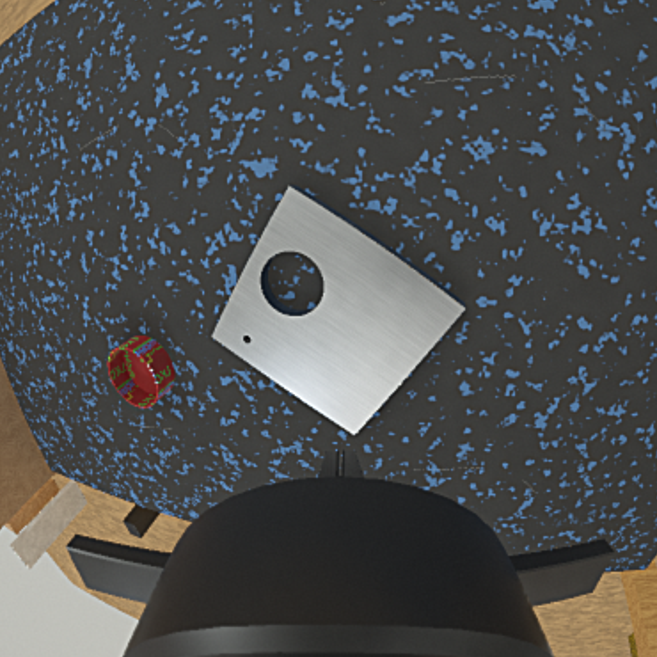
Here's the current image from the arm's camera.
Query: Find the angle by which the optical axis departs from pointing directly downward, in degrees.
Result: ~27°.
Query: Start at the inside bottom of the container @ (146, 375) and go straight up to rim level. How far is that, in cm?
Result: ~2.4 cm.
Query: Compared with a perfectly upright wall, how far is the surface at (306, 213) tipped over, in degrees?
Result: ~90°.
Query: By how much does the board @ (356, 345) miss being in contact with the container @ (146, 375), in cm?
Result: ~7.2 cm.
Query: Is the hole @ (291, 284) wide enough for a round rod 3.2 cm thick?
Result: Yes.
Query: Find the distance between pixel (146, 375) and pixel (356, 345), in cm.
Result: ~22.9 cm.
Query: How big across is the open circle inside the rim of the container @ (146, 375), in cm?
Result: ~6.4 cm.
